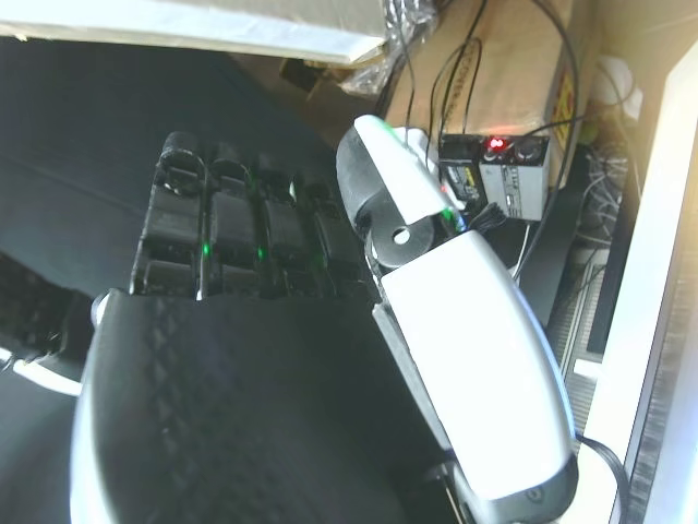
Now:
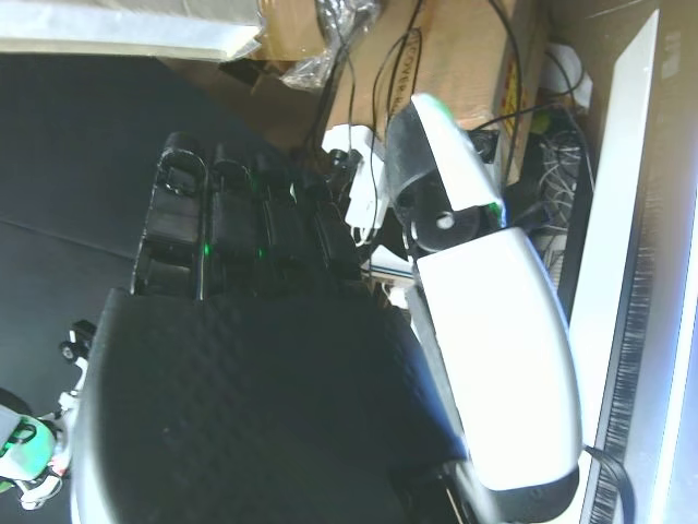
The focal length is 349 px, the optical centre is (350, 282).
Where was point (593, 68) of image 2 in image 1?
[645, 81]
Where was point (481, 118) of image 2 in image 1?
[533, 124]
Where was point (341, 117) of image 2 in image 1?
[398, 120]
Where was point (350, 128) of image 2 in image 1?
[407, 130]
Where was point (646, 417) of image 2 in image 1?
[683, 414]
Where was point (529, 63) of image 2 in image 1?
[581, 75]
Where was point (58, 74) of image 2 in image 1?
[155, 73]
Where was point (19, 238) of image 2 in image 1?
[113, 213]
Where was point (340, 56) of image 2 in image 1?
[398, 65]
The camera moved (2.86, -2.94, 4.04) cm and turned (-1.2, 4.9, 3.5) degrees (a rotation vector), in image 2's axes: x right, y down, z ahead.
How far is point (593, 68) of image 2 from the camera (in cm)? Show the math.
Match in image 1: (645, 81)
Lens distortion: too large to triangulate
Depth by eye ≈ 57.9 cm
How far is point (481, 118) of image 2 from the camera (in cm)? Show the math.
Match in image 1: (533, 124)
Lens distortion: small
Corrected for the turn = (533, 124) rotated by (1.2, -4.9, -3.5) degrees = (488, 112)
Parallax in x = 488 - 481 = 7 px, too small to triangulate
Depth by eye ≈ 43.1 cm
